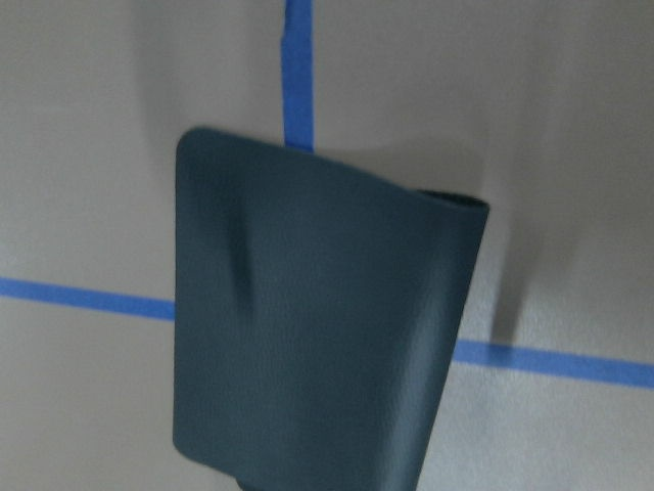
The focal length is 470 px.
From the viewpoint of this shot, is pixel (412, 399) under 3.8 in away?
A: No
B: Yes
A
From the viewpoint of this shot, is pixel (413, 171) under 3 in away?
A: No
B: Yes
A
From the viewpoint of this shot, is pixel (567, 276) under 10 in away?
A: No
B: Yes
B
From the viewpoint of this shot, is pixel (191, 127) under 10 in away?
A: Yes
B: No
A
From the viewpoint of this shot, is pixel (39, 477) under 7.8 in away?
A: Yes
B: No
B
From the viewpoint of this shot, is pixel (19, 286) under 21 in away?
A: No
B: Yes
B
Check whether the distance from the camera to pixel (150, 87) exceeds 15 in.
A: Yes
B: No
B
